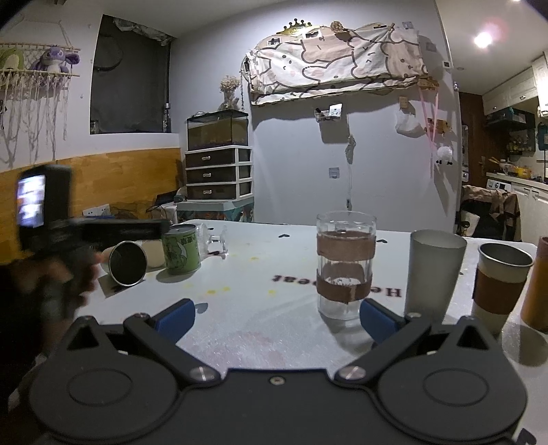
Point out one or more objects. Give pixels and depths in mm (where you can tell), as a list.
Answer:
- clear glass mug (213, 236)
- frosted grey cup (434, 271): 251 mm
- sleeved metal cup (501, 277)
- white table (261, 318): 326 mm
- brown cylinder (537, 284)
- white cup (153, 254): 489 mm

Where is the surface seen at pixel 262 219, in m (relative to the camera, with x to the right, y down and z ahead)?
(-0.103, -0.104, 1.498)

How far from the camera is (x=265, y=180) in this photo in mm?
1423

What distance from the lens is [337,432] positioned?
0.038m

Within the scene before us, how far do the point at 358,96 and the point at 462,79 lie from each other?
2.165 metres

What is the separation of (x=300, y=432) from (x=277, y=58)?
1513 mm

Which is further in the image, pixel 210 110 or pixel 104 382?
pixel 210 110

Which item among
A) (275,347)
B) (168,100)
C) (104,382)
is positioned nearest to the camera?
(104,382)

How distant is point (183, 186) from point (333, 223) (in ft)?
5.138

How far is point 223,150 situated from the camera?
4.024 feet

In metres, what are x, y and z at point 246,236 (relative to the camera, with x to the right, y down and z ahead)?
(-0.092, -0.003, 0.691)

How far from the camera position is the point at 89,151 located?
95.7 centimetres

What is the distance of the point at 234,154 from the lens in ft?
4.005

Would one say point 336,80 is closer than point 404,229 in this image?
Yes

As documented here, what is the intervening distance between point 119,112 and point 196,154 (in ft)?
1.907

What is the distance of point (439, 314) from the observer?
0.263m

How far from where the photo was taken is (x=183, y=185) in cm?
164.5

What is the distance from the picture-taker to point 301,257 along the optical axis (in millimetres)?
528
